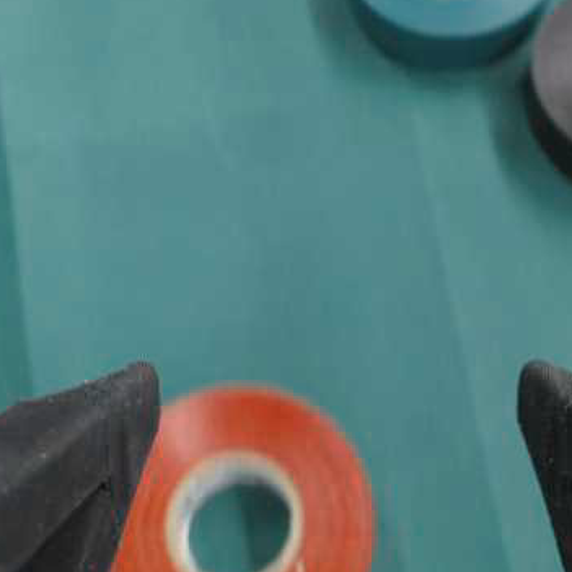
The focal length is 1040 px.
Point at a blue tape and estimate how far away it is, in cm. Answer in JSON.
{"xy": [426, 26], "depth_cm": 32.7}
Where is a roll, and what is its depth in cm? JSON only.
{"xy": [227, 435], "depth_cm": 28.4}
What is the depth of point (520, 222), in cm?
32.2
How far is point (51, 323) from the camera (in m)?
0.318
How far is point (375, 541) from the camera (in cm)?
29.0
